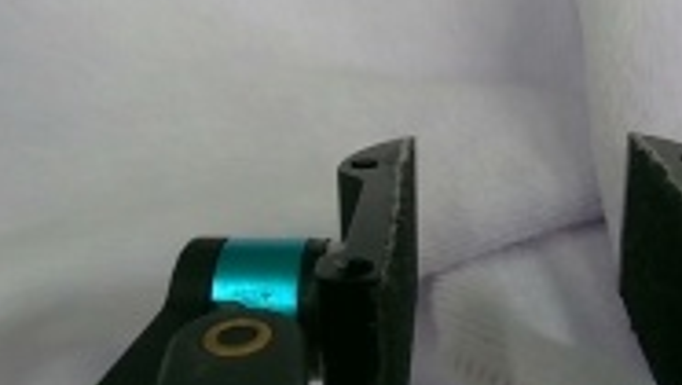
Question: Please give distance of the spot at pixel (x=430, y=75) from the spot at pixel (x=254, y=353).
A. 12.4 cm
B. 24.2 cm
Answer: A

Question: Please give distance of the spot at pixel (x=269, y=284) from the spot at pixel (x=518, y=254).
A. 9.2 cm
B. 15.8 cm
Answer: A

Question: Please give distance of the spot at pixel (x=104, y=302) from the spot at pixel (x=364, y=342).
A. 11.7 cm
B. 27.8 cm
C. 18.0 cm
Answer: A

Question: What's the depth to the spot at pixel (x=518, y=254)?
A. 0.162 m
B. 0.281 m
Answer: A

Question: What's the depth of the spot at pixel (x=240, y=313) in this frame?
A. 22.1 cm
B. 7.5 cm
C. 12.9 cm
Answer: B

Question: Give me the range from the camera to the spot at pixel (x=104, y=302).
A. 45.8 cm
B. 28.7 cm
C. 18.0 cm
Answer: C

